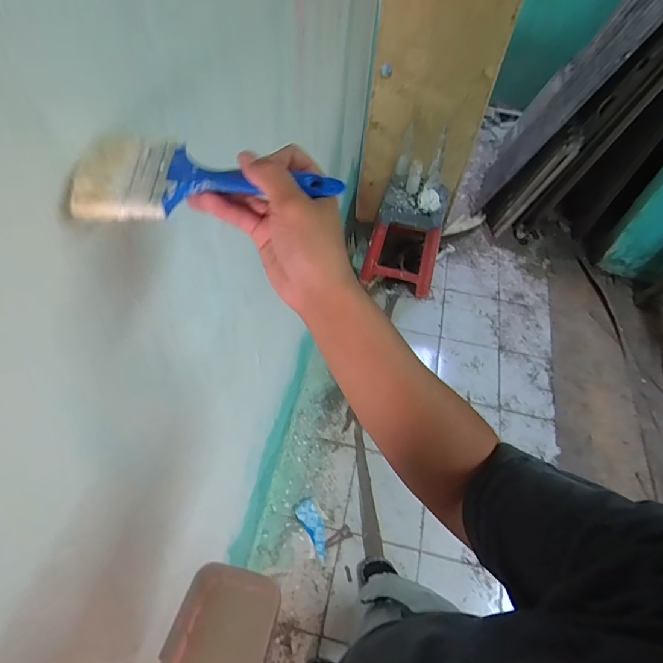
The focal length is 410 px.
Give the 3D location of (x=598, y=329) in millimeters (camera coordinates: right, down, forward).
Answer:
(1248, -10, 1930)

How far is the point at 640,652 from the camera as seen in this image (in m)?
0.216

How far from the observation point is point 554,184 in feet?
6.642

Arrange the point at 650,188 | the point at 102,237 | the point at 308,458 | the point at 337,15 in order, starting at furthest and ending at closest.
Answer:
the point at 650,188 > the point at 308,458 > the point at 337,15 > the point at 102,237

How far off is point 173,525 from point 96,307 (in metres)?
0.476

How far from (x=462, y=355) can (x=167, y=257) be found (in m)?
1.567

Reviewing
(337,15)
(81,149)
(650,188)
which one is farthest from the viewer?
(650,188)

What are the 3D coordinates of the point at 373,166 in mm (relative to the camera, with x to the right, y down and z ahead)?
(196, -771, 1934)

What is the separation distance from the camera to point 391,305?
203.4cm

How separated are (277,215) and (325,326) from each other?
93mm

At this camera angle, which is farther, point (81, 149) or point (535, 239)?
point (535, 239)

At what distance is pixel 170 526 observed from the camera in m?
0.678

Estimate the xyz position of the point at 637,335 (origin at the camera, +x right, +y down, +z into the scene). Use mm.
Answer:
(1435, 18, 1935)

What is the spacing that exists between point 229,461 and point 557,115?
206.3 centimetres

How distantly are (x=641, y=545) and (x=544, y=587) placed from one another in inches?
3.38

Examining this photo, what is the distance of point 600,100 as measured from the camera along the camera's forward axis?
66.35 inches

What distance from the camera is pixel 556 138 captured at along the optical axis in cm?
188.2

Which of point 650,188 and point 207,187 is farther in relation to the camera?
point 650,188

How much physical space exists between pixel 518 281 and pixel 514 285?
64mm

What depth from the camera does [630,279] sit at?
2132mm

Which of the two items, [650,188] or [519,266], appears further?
[519,266]

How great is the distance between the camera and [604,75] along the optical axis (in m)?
1.732

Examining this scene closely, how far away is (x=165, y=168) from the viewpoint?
12.47 inches
